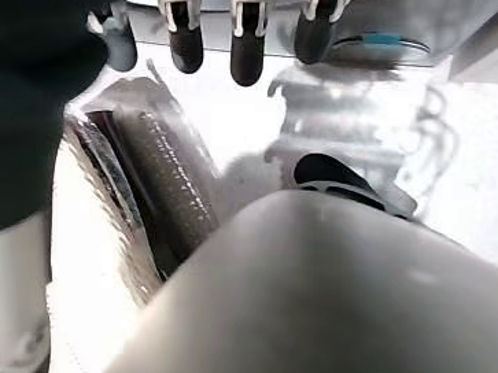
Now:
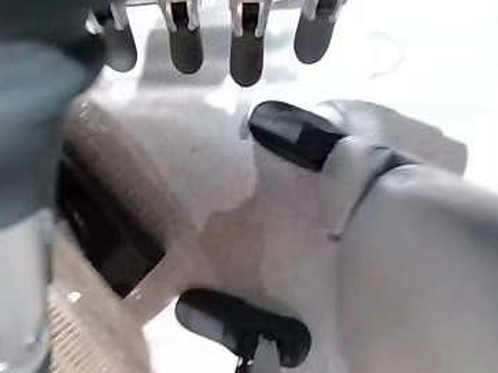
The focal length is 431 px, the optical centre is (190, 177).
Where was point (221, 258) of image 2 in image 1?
hidden
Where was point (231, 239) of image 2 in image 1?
hidden
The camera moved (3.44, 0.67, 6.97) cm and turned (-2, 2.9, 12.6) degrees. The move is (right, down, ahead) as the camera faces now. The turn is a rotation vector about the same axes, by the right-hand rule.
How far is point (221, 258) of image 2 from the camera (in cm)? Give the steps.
Match in image 1: hidden, so can't triangulate
Depth by eye ≈ 63.4 cm
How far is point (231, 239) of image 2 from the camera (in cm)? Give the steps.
Match in image 1: hidden, so can't triangulate
Depth by eye ≈ 63.0 cm
